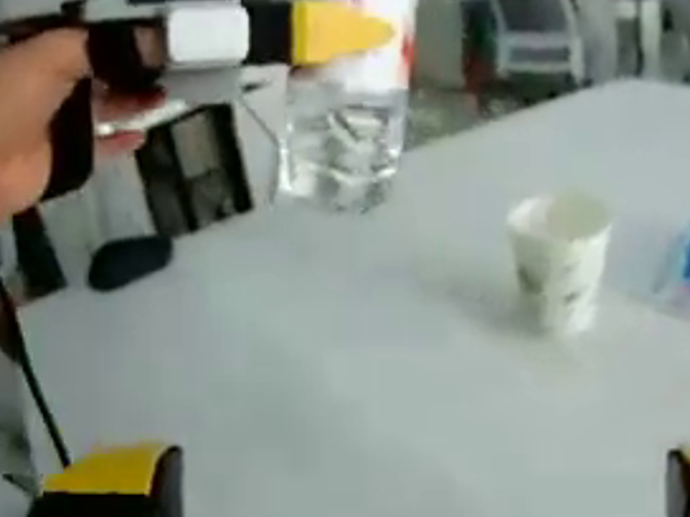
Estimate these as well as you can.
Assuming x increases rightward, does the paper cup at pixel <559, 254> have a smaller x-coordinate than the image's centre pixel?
no
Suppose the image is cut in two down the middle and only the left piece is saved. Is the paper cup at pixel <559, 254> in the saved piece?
no
